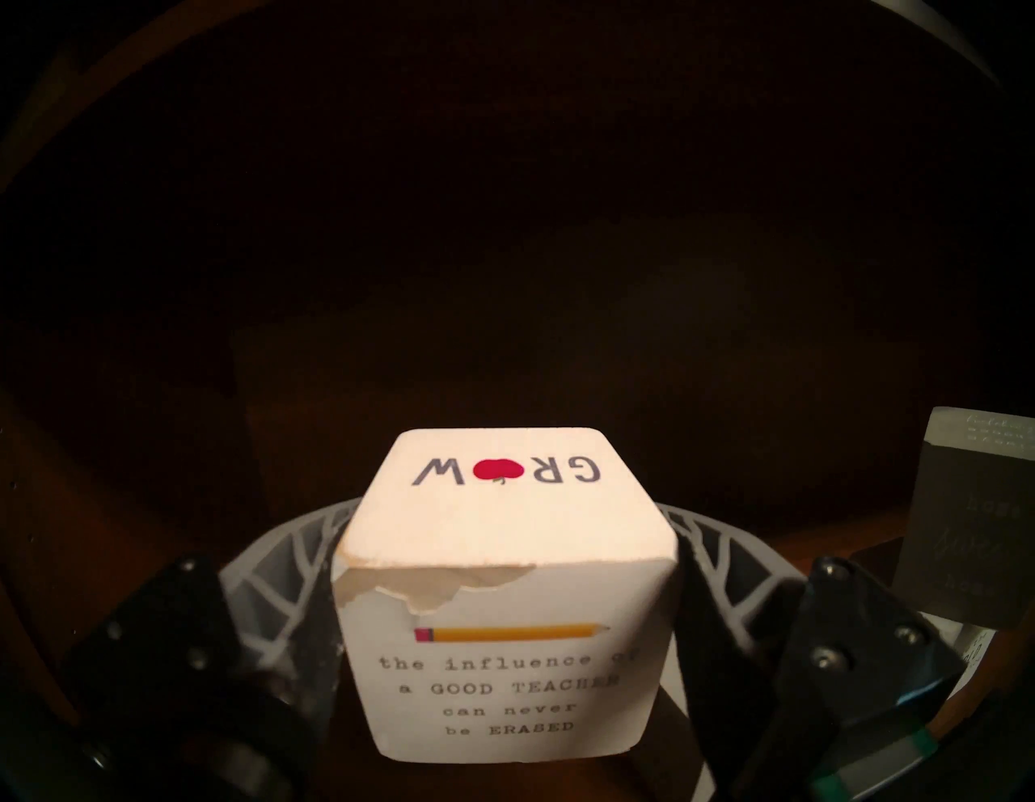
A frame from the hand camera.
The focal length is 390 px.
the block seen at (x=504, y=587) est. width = 2.8 inches
